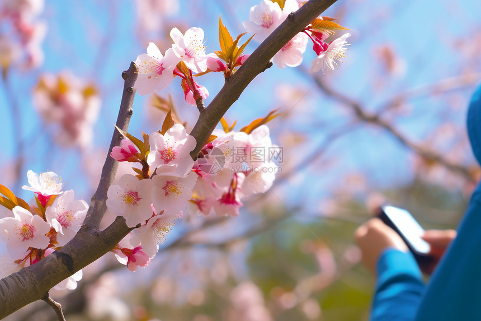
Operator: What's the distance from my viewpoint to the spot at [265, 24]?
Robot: Approx. 13.4 in.
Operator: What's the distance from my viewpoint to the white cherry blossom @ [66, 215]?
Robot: Approx. 12.0 in.
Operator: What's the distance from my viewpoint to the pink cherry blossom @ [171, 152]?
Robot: Approx. 11.6 in.
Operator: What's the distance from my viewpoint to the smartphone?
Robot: Approx. 28.1 in.
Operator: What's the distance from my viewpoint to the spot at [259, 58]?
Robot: Approx. 11.4 in.
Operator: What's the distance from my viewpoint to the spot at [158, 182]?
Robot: Approx. 11.7 in.
